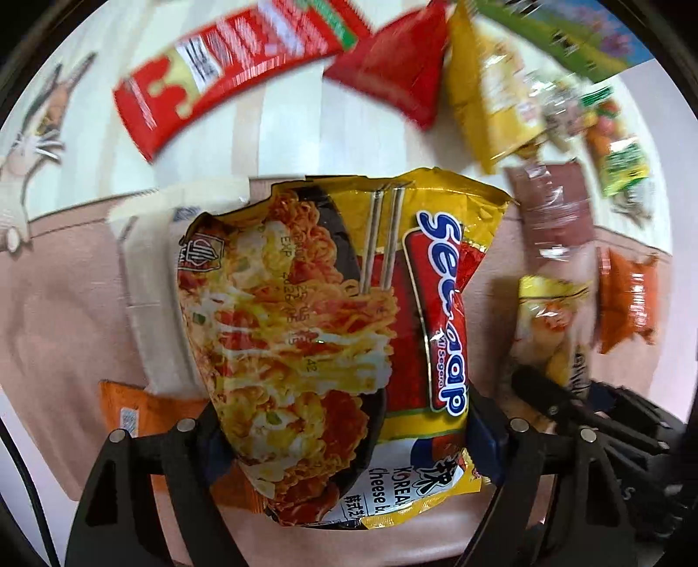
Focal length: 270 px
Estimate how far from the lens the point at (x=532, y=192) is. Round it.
That's 5 in.
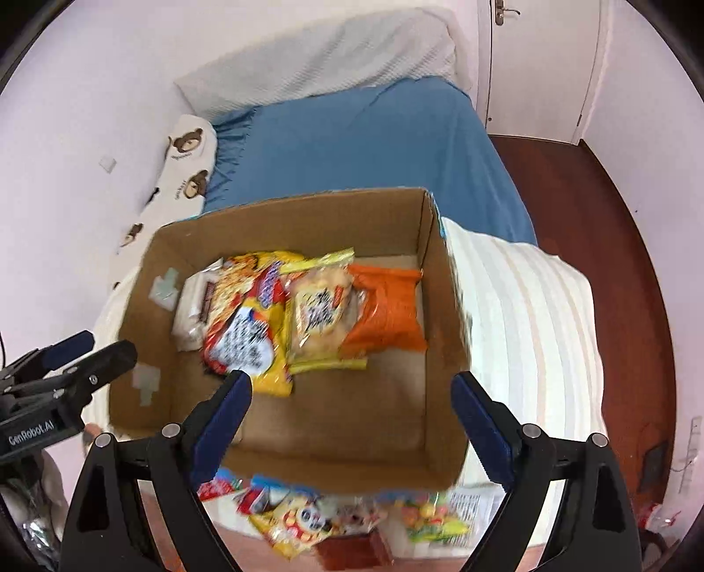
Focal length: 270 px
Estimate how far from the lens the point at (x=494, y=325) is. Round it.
That's 11 in.
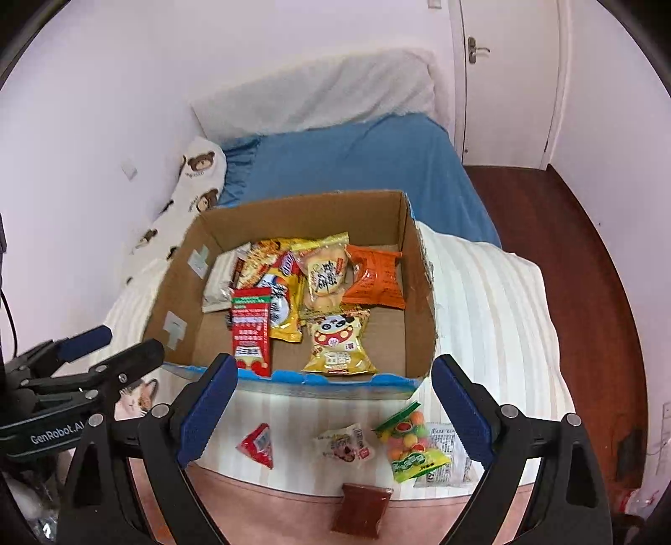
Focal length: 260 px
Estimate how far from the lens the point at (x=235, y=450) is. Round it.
That's 11 in.
